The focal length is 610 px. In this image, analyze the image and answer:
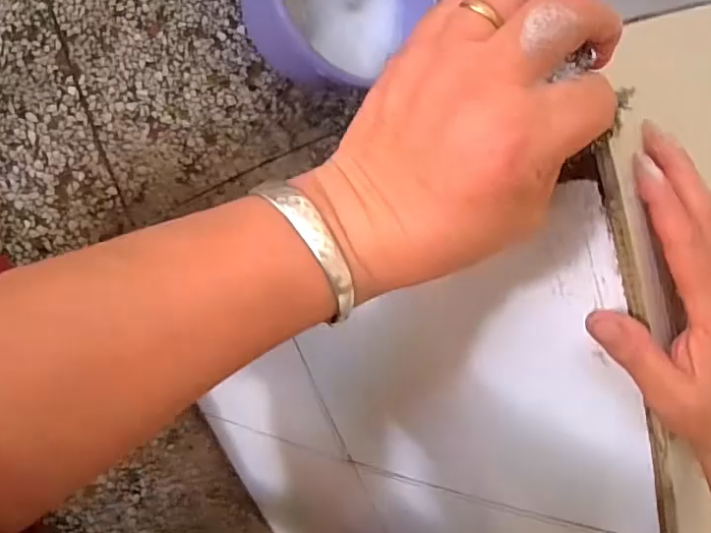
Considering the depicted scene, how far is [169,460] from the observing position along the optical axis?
30.55 inches

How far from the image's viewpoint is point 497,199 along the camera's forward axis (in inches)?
7.95

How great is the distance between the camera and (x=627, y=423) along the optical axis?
31.3 centimetres

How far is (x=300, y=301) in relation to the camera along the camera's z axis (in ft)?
0.726

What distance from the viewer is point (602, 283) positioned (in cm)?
29.1

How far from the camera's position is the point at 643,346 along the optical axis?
26.3cm

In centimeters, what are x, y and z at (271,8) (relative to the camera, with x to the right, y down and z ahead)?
(-12.2, -36.3, 79.1)

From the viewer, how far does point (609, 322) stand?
262 millimetres

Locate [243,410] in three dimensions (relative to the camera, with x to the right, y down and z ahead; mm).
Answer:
(-134, 167, 694)

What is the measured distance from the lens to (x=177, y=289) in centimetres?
20.3

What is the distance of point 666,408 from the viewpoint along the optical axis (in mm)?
265

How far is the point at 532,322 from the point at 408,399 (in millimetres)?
154

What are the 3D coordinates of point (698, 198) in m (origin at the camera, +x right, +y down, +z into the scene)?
(0.171, -0.038, 0.269)
